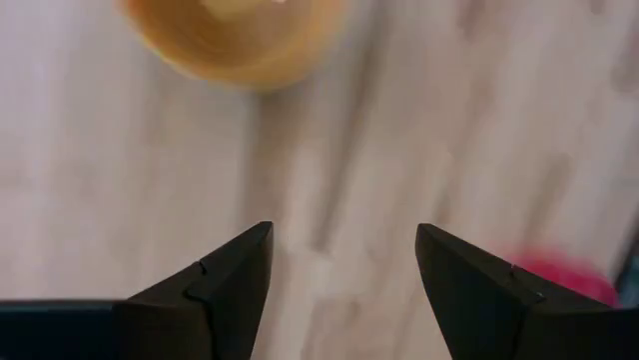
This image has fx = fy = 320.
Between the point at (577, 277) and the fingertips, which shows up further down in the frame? the point at (577, 277)
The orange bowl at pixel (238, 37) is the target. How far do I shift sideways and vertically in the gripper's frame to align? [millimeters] left 69 / up 74
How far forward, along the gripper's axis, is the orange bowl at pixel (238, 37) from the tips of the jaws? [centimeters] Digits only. 15.0
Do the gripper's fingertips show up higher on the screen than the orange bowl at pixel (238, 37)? no
